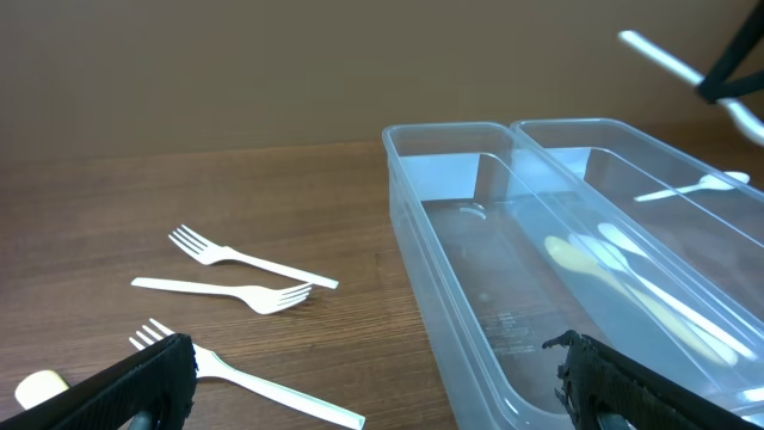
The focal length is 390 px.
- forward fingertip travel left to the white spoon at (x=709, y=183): 23.4 centimetres
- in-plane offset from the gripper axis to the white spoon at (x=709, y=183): right 27.6 centimetres, then down 4.6 centimetres
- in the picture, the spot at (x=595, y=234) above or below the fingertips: above
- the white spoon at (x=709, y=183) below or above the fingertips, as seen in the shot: above
